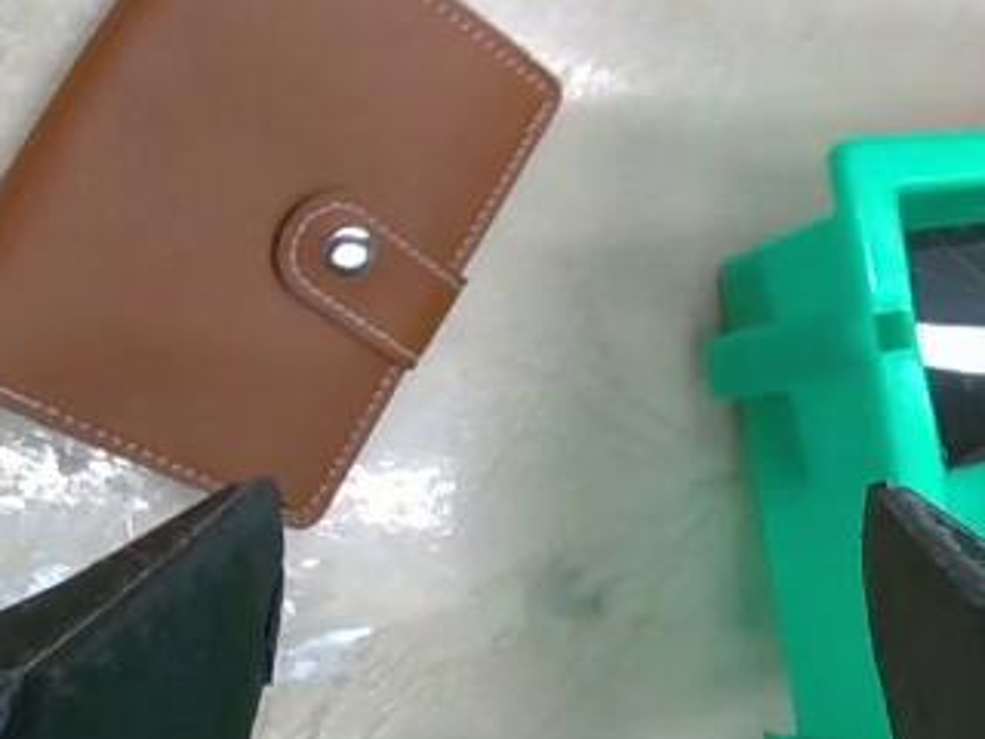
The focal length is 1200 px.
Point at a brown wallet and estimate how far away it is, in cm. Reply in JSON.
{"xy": [201, 278], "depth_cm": 21.3}
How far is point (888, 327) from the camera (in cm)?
21.4
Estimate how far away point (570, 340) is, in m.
0.273
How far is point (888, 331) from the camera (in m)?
0.214
